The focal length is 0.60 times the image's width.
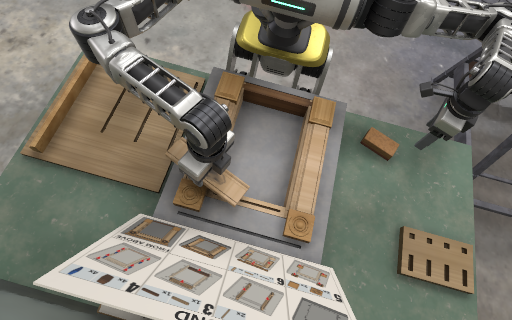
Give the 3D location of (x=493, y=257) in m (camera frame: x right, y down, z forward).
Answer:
(1.230, 0.505, 1.619)

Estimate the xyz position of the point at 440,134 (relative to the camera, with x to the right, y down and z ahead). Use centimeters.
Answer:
(40.9, -5.7, 69.3)

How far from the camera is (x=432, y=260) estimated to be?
751 mm

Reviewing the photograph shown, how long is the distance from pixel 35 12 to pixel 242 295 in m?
2.336

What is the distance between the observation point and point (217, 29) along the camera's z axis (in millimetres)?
2060

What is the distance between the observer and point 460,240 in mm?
798

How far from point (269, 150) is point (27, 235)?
60.0 centimetres

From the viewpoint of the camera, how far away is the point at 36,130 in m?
0.795

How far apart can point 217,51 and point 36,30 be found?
43.65 inches

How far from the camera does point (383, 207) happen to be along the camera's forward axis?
81.4cm

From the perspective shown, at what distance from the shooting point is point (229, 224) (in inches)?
27.19

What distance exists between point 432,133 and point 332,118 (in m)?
0.229

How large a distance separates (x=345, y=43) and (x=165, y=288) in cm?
208.5

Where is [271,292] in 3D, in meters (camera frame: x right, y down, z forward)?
(0.024, 0.206, 0.485)

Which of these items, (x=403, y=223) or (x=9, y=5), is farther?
(x=9, y=5)

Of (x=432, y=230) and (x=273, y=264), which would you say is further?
(x=432, y=230)

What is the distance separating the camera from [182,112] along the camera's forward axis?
1.553 ft

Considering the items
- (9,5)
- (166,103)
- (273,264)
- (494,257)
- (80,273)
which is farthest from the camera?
(9,5)

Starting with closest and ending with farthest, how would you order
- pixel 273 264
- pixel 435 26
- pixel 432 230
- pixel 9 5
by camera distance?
pixel 273 264, pixel 435 26, pixel 432 230, pixel 9 5

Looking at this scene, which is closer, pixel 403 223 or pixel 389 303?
pixel 389 303

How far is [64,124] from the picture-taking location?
2.653 ft

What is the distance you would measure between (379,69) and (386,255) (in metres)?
1.612

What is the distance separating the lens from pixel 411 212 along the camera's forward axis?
0.816m
